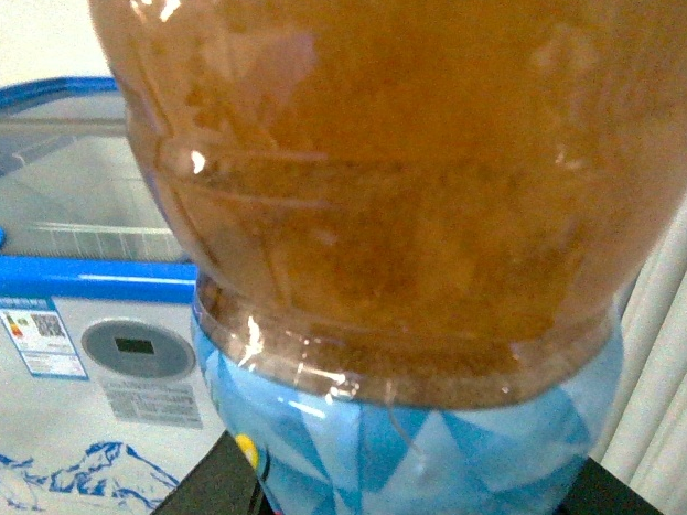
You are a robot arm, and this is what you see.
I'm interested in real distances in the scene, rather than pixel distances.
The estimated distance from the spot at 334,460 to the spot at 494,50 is 2.6 inches.
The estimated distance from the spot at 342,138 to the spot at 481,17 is 1.1 inches.
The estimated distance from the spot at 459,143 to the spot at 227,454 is 2.4 inches.
